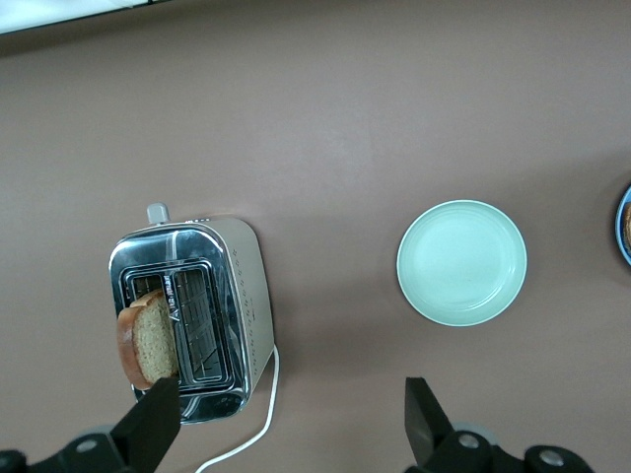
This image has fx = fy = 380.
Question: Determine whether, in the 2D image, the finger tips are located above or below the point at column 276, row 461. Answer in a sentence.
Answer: In the 2D image, the finger tips are above the point at column 276, row 461.

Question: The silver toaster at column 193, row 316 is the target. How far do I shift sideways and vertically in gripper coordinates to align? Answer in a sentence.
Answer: It's 14.5 cm left and 5.9 cm down in the gripper's frame.

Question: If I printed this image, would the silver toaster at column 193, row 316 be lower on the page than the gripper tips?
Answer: No.

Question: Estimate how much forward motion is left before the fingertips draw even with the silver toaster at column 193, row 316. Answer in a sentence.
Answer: Along the gripper's pointing direction, the silver toaster at column 193, row 316 lies ahead of the fingertips by 30.5 cm.

